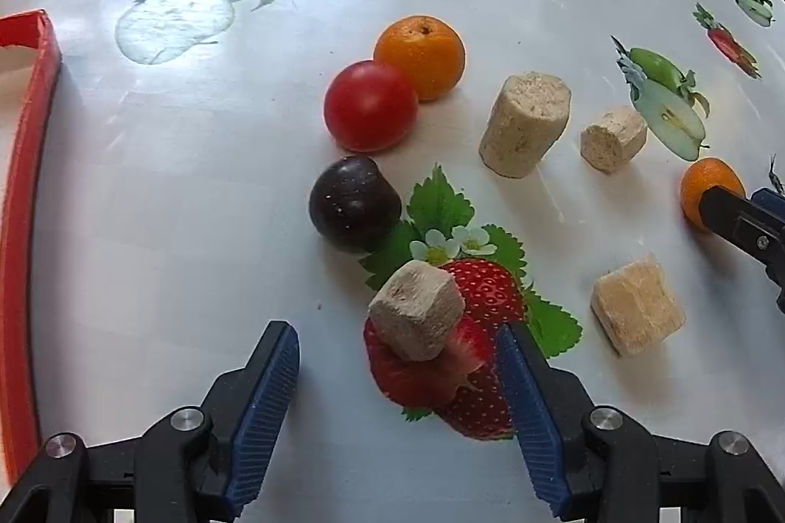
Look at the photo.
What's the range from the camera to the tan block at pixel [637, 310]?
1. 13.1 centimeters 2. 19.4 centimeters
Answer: 1
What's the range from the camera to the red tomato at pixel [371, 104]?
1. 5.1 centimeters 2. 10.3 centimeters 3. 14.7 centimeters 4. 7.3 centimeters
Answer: 3
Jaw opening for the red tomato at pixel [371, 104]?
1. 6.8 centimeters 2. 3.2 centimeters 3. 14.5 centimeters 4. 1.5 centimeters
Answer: 2
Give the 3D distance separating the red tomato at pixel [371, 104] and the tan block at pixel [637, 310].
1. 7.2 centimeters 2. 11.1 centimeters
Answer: 2
